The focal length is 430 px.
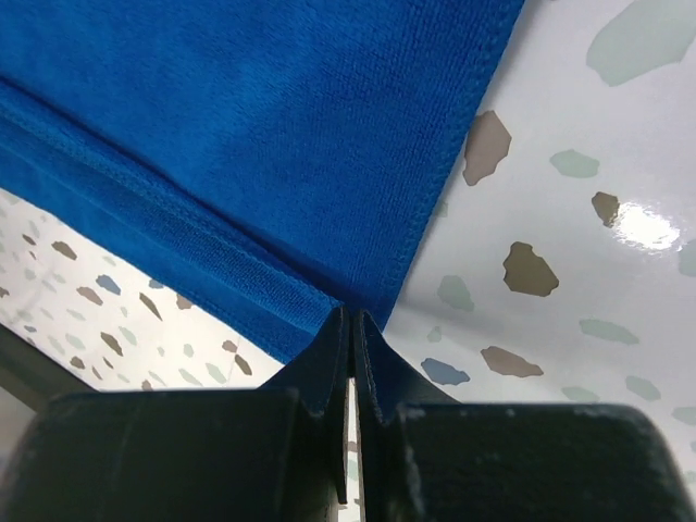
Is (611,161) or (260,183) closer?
(611,161)

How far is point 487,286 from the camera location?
0.139 metres

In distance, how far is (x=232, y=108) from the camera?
0.458 ft

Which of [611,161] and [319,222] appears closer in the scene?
[611,161]

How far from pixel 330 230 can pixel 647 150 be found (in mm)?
94

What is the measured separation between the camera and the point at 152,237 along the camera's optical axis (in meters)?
0.187

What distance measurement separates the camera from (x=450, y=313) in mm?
150

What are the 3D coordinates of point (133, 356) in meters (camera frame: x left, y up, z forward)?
(0.143, -0.057, 0.272)

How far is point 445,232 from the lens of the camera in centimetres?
13.5

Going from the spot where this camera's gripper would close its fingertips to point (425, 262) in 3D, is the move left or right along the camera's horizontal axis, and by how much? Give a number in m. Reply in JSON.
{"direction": "right", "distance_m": 0.025}

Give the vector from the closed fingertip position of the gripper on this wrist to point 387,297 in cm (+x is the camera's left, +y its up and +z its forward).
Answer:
(-1.3, 0.7, 0.5)

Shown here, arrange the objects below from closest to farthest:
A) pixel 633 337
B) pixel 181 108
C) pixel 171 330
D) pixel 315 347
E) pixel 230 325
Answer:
pixel 315 347 < pixel 633 337 < pixel 181 108 < pixel 230 325 < pixel 171 330

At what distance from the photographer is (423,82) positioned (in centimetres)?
11.2

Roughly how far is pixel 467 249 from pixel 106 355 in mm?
264

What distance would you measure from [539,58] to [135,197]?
160 mm

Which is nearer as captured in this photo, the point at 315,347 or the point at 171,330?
the point at 315,347

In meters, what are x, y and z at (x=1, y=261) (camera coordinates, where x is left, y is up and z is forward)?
(0.237, 0.004, 0.282)

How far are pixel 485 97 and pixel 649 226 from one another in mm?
54

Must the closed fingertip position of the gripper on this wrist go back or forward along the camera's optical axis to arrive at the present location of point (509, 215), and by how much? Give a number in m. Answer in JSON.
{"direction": "back", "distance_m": 0.026}

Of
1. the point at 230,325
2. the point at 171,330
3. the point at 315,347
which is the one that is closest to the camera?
the point at 315,347

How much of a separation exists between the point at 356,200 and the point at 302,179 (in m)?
0.020

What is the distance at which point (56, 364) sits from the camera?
1.101ft

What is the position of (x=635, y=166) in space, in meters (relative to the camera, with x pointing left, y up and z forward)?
(-0.069, 0.025, 0.104)

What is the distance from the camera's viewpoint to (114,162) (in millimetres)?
172

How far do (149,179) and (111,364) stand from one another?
0.596ft

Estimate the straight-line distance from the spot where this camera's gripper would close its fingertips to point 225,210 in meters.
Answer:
0.066

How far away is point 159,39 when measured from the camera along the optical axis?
13.8 centimetres
